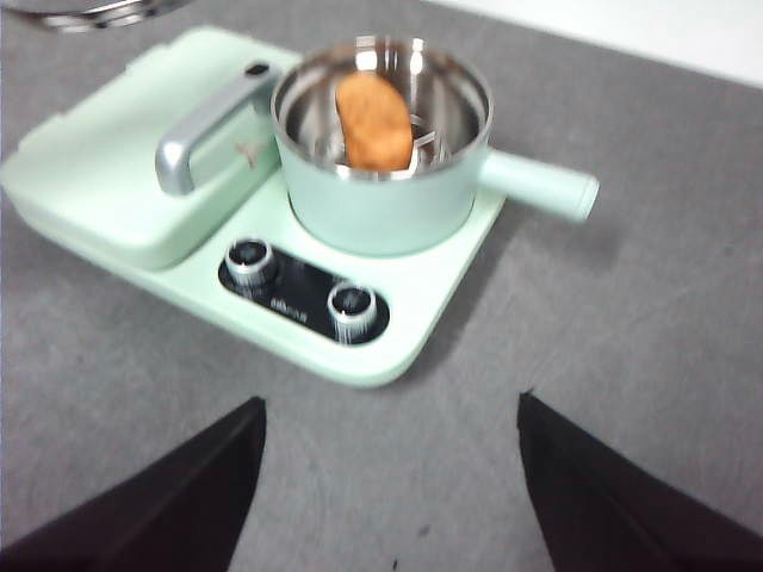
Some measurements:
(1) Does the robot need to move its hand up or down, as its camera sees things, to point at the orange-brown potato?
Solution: Up
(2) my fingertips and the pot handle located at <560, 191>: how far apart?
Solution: 28.2 centimeters
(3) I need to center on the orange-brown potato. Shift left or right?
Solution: Left
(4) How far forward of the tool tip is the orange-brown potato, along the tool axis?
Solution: 28.8 centimeters
